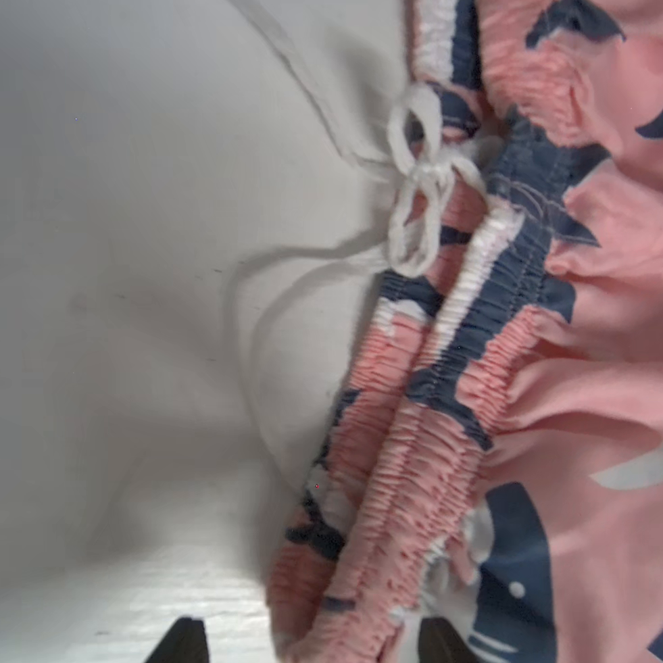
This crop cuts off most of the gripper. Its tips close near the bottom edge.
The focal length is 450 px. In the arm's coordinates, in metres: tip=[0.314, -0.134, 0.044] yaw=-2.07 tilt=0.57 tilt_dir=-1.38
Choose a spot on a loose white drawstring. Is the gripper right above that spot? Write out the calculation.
Loose white drawstring: pixel (413, 187)
Spot straight below the gripper: (269, 567)
Gap right in the image ≈ 0.040 m
Gap up in the image ≈ 0.094 m
Image right, in the arm's axes = (cos(yaw), sin(yaw)) = (cos(-2.07), sin(-2.07)) = (-0.479, -0.878)
Image up, in the arm's axes = (-sin(yaw), cos(yaw)) = (0.878, -0.479)
Move = gap right × image right + gap up × image up = 0.040 × (-0.479, -0.878) + 0.094 × (0.878, -0.479) = (0.063, -0.080) m
Target = tip + move = (0.314, -0.134) + (0.063, -0.080) = (0.377, -0.214) m
Distance to move = √(0.063² + (-0.080)²) = 0.102 m
Lined up (within 0.02 m)? 0.102 ≥ 0.02, so no
